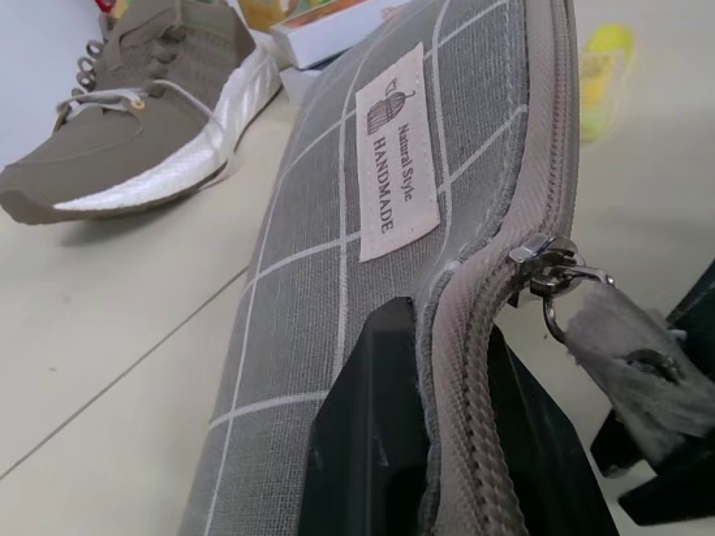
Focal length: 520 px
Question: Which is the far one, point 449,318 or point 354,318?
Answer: Point 354,318.

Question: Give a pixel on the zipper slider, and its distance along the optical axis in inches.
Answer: 543,262, 2.8 in

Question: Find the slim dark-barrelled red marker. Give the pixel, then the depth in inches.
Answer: The camera can't see the slim dark-barrelled red marker from here.

